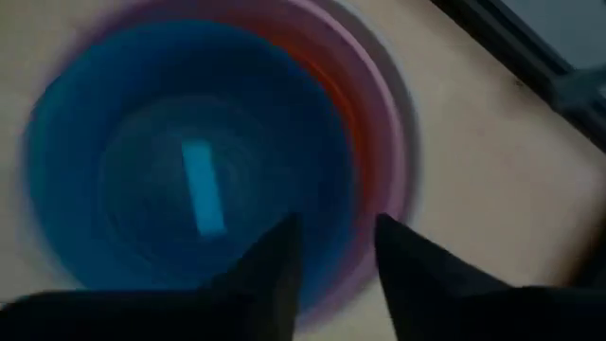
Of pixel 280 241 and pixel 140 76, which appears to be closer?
pixel 280 241

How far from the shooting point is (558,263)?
27.1cm

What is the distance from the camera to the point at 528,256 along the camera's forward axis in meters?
0.27

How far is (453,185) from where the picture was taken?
24.8cm

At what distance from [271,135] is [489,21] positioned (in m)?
0.20

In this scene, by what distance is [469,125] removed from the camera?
24.6 cm

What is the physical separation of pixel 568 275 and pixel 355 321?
20.1 centimetres

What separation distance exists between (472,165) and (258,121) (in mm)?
187

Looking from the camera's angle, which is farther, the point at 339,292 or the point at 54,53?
the point at 54,53

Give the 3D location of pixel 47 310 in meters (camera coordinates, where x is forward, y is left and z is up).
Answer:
(0.036, 0.030, -0.016)

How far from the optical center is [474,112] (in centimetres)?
24.6

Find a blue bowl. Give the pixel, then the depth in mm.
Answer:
(171, 152), 150 mm

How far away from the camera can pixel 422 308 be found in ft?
0.21

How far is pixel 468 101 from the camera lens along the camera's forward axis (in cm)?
24.4

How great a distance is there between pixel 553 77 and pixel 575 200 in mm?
115

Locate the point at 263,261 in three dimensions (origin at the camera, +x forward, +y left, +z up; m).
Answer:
(0.068, 0.009, -0.020)

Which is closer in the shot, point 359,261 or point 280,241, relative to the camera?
point 280,241

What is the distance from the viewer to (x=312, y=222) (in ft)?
0.51
